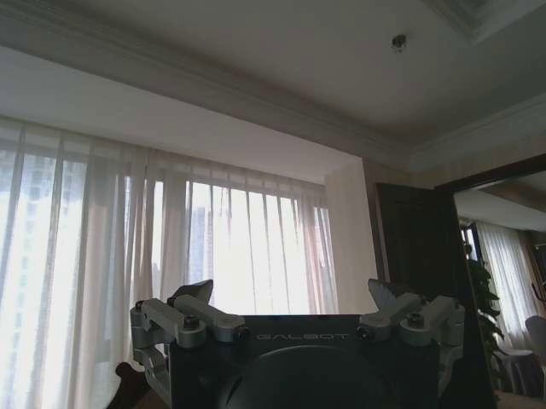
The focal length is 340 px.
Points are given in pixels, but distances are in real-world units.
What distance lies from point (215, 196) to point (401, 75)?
1631 millimetres

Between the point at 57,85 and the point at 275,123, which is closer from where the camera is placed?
the point at 57,85

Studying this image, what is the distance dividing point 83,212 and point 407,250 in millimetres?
2199

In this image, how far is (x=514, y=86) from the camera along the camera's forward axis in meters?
2.19

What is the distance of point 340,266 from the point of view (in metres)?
2.64

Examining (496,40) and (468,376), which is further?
(468,376)

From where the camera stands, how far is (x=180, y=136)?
85.36 inches

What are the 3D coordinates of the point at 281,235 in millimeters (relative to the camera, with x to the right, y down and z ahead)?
(57, 247, 3089)

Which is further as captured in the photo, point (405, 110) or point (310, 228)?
point (310, 228)

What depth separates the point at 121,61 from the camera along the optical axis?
1.57 m

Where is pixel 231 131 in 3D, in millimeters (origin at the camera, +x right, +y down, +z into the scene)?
(-270, -482, 2099)

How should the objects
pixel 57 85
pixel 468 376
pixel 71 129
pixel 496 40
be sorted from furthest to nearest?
pixel 468 376 > pixel 71 129 > pixel 496 40 > pixel 57 85

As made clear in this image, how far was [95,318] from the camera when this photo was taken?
2.04m

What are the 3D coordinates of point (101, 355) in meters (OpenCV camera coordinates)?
(-1.043, 0.889, 2.012)

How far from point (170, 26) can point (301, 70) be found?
2.413 ft

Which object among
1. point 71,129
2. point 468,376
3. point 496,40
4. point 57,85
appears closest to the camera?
point 57,85

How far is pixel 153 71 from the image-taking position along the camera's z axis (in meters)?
1.66

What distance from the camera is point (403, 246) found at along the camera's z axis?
2376 mm

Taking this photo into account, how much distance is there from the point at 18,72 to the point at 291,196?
2.28 metres

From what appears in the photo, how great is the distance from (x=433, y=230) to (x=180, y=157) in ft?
6.78

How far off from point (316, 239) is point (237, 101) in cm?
179.8

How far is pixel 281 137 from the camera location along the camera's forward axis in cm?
218.9

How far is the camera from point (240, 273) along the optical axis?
2740mm
